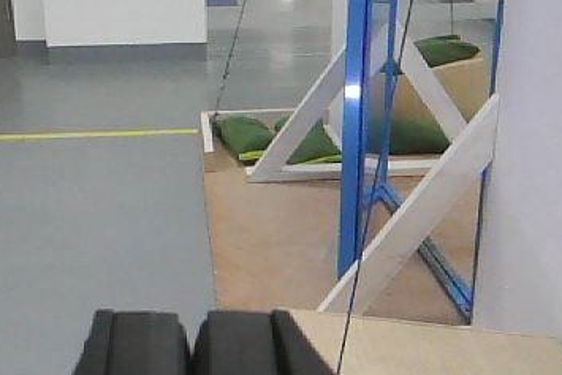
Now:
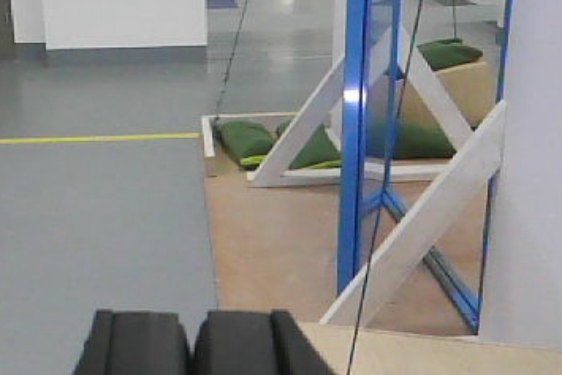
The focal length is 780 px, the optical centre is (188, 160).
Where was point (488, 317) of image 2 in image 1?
[481, 306]
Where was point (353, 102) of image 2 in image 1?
[354, 97]
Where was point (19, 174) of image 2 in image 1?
[20, 170]
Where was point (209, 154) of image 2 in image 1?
[208, 149]
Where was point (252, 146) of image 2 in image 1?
[251, 141]
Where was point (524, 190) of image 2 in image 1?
[516, 182]
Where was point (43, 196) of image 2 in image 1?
[44, 191]
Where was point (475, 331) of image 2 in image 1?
[469, 321]
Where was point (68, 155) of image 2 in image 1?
[69, 151]
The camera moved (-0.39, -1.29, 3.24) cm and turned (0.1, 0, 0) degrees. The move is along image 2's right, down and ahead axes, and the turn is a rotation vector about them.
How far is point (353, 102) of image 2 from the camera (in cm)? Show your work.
In image 1: (354, 97)
Lens distortion: small
With the camera's turn undone = (354, 97) rotated by (-0.1, 0, 0) degrees = (354, 98)
Shift in y = 98 - 102 = -4 px, too small to triangulate
Depth by eye ≈ 169.3 cm
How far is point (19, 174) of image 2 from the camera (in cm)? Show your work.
In image 1: (20, 170)
Lens distortion: small
With the camera's turn undone = (20, 170) rotated by (-0.1, 0, 0) degrees = (20, 171)
Shift in y = 171 - 174 = -3 px, too small to triangulate
Depth by eye ≈ 306.6 cm
